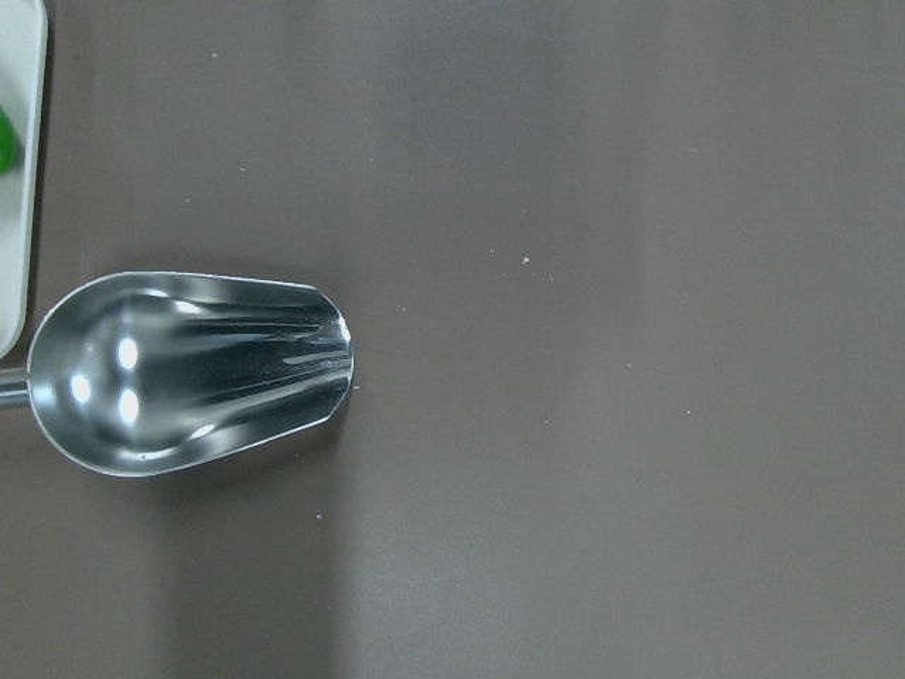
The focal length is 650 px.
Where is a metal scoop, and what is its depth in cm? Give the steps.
Pixel: (193, 372)
Edges: (188, 273), (188, 467)
Apparent size = 467 − 273 = 194 px
Physical size ≈ 9.7 cm
Depth = focal length × physical size ÷ apparent size = 650 × 9.7 ÷ 194 = 32.5 cm
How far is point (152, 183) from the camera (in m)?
0.350
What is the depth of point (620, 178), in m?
0.355
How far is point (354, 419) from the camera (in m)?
0.349
